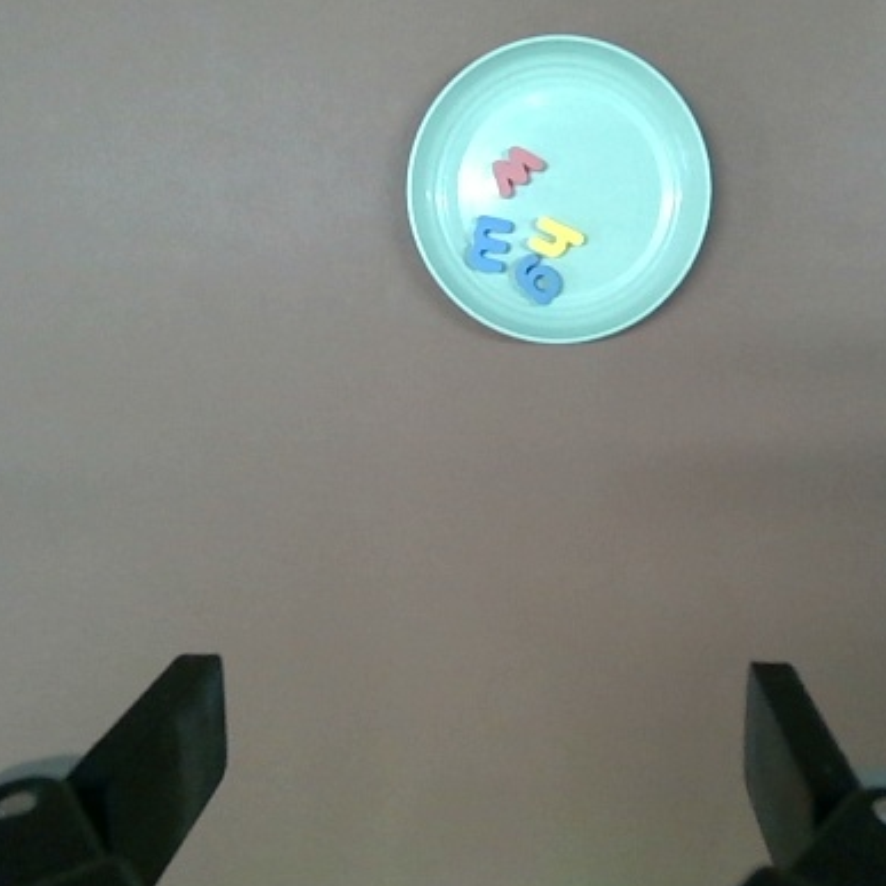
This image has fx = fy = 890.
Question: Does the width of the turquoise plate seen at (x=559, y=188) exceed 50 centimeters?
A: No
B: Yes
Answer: A

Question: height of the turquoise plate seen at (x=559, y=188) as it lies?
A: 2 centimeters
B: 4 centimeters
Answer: A

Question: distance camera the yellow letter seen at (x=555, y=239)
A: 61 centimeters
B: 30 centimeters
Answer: A

